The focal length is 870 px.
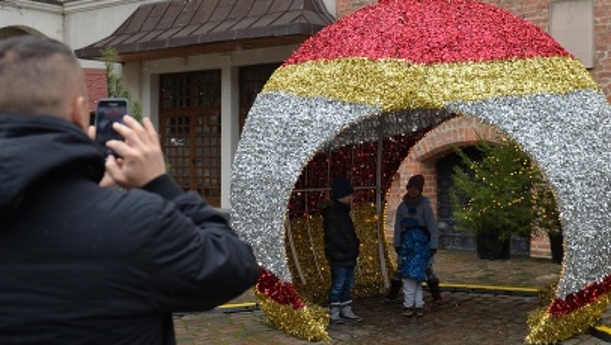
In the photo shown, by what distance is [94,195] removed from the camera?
1719 mm

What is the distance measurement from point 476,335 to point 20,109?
5.95 meters

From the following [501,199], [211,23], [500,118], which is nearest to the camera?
[500,118]

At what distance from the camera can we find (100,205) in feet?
5.58

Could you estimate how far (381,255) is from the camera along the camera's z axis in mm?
9299

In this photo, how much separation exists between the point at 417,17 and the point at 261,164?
1.80m

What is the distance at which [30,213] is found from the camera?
1695 millimetres

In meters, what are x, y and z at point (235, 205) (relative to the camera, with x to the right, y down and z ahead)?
(-0.55, 0.26, 6.86)

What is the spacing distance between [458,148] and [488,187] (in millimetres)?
1164

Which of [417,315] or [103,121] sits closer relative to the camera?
[103,121]

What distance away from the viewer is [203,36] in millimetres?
14785

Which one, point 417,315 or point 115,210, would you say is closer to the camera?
point 115,210

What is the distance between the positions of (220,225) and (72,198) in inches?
12.6

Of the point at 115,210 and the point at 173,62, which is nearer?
the point at 115,210

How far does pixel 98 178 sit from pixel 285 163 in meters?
4.83

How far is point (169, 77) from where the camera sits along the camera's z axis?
1790cm

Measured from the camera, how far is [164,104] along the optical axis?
1803 centimetres

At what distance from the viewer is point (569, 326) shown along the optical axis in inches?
263

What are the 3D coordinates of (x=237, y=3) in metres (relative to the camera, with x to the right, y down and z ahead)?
(-1.21, -2.97, 15.36)

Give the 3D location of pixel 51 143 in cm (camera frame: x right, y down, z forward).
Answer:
(-49, -6, 168)

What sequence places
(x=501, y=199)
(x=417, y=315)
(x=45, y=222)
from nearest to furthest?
(x=45, y=222), (x=417, y=315), (x=501, y=199)

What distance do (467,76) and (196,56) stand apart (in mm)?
11030

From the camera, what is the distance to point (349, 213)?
8439mm
